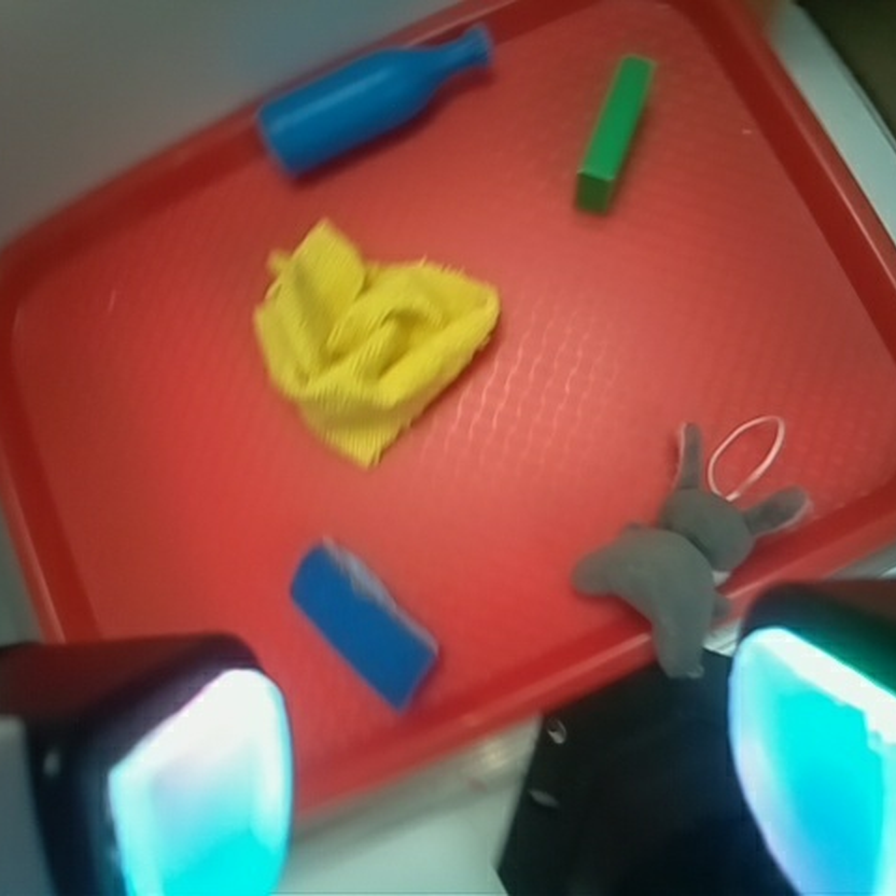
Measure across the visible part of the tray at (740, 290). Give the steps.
Real size ≈ 41.2 cm
Opposite edges: (30, 591), (853, 185)
Size in the image = √((853 - 30)² + (591 - 185)²) = 918 px
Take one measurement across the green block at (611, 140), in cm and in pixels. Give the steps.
Real size ≈ 6.9 cm
Opposite edges: (587, 210), (640, 59)
Size in the image = √((640 - 587)² + (210 - 59)²) = 160 px
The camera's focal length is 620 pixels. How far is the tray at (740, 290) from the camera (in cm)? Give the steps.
Distance from the camera = focal length · real size / size in the image = 620 · 41.2 / 918 = 27.8 cm
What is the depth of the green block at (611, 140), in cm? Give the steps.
Distance from the camera = focal length · real size / size in the image = 620 · 6.9 / 160 = 26.7 cm
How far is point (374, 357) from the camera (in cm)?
24.3
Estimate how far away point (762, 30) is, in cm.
26.8
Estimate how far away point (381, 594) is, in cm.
26.0
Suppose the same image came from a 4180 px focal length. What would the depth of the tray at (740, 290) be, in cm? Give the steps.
Distance from the camera = focal length · real size / size in the image = 4180 · 41.2 / 918 = 187.6 cm
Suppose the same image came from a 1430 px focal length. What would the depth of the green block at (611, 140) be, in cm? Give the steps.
Distance from the camera = focal length · real size / size in the image = 1430 · 6.9 / 160 = 61.7 cm
